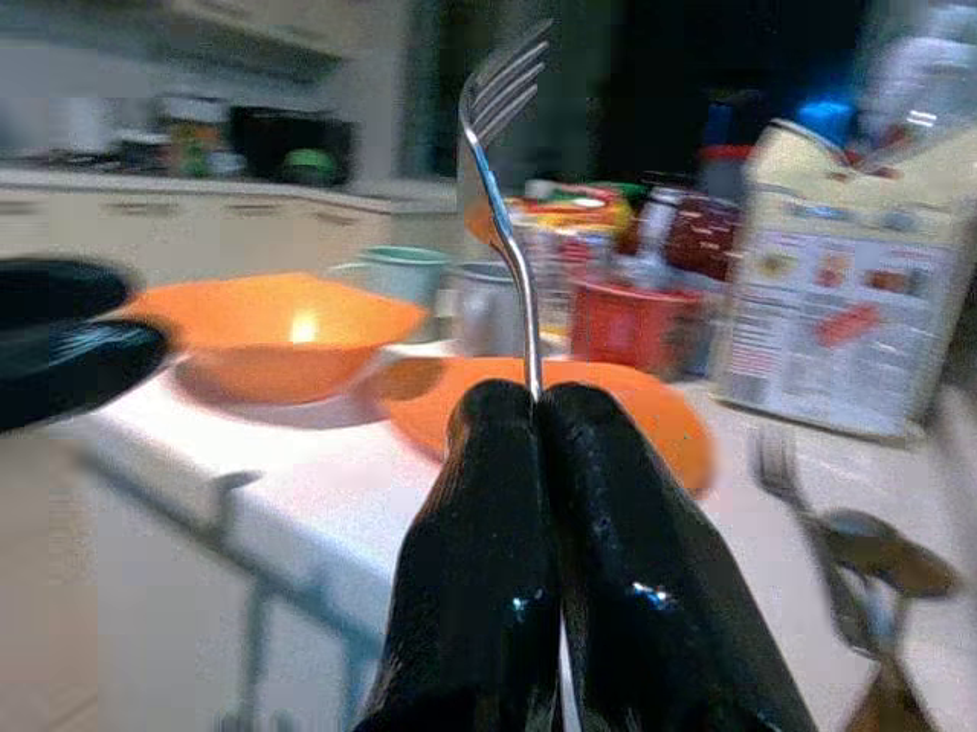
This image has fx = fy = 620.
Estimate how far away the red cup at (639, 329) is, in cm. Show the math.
Actual size ≈ 11.0 cm
Endpoints: (573, 319), (697, 338)
Size in pixels = √((697 - 573)² + (338 - 319)²) = 125 px
Depth = focal length · actual size / size in pixels = 620 · 11.0 / 125 = 54.6 cm
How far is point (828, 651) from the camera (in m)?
0.220
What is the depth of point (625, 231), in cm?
61.5
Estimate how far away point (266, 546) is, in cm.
28.3
